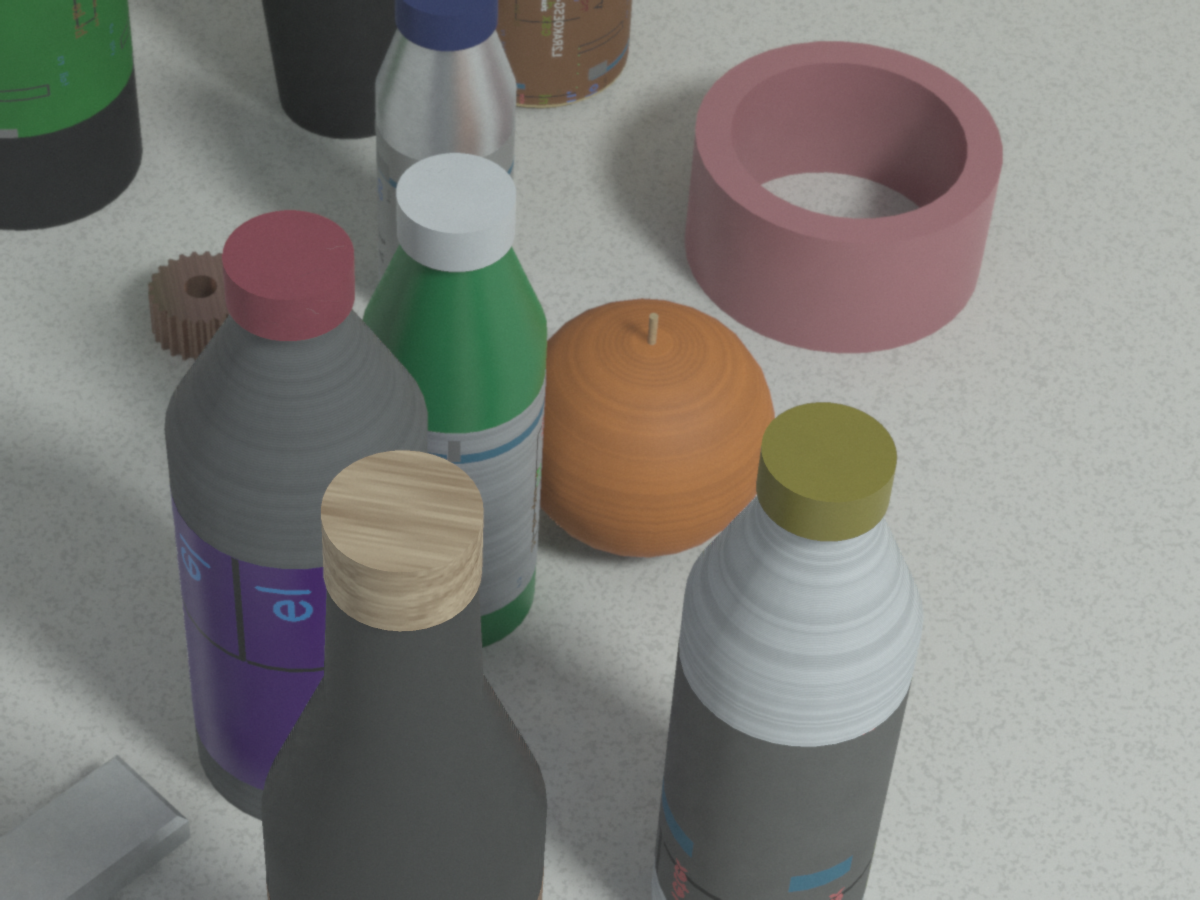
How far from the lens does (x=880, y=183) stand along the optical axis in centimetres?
90.9

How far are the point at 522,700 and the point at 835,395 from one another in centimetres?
15.7

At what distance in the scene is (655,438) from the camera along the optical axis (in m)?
0.740

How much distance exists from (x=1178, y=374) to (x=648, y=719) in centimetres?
22.4

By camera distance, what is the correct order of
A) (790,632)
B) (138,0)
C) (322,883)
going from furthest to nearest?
(138,0) > (790,632) > (322,883)

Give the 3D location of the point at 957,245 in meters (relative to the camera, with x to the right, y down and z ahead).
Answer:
(0.112, -0.064, 0.835)

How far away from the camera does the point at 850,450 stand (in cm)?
58.4

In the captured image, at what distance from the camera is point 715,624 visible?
0.608 m

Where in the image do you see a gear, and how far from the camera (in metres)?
(187, 303), 0.829 metres

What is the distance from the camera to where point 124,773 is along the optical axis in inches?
28.10

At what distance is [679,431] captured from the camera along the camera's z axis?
741 mm

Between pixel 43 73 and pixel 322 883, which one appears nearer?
pixel 322 883

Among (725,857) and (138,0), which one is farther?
(138,0)

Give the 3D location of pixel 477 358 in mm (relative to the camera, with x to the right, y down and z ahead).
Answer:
(-31, -23, 680)

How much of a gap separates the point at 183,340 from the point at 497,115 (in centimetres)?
12.5

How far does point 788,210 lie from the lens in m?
0.826

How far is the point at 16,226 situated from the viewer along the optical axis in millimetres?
871

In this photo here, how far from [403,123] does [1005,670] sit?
9.37 inches
